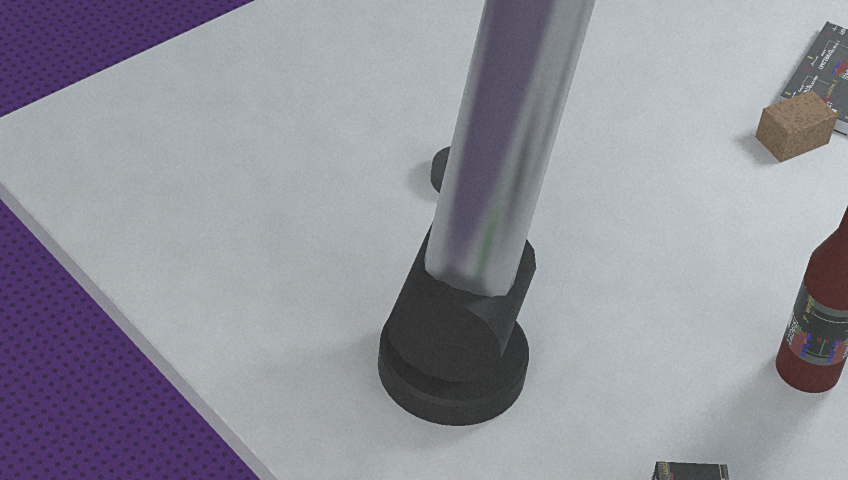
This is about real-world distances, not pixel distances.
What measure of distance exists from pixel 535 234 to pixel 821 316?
0.307m

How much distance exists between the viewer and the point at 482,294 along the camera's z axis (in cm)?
163.3

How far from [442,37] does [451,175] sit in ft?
1.764

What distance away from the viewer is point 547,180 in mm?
1941

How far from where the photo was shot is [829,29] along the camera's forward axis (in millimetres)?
2109

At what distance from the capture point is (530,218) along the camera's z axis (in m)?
1.596

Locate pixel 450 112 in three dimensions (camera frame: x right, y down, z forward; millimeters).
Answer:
(27, -130, 1996)

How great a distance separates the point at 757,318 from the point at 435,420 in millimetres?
338

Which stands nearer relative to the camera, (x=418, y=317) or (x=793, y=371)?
(x=418, y=317)

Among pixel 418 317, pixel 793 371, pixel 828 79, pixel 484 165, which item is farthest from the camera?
pixel 828 79

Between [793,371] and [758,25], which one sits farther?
[758,25]

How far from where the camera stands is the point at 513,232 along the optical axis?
158.3cm

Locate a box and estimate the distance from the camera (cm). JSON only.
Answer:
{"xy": [796, 126], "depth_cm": 196.5}

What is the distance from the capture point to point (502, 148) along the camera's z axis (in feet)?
4.931

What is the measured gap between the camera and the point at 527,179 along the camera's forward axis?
1.535 m

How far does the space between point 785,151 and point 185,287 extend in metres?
0.622

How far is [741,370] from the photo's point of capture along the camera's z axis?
1.795 meters

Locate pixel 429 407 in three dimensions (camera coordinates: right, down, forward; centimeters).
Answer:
(0.5, 14.6, 170.4)
